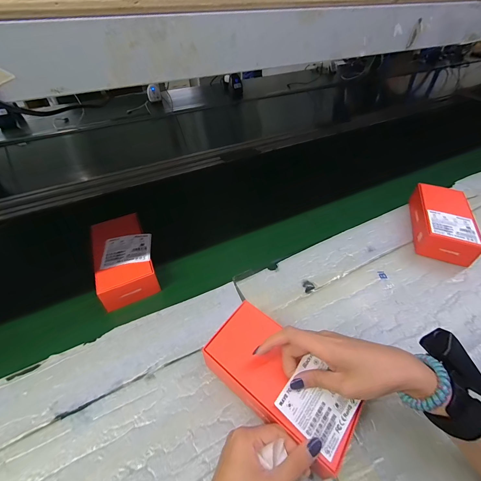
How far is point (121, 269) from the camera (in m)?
0.457
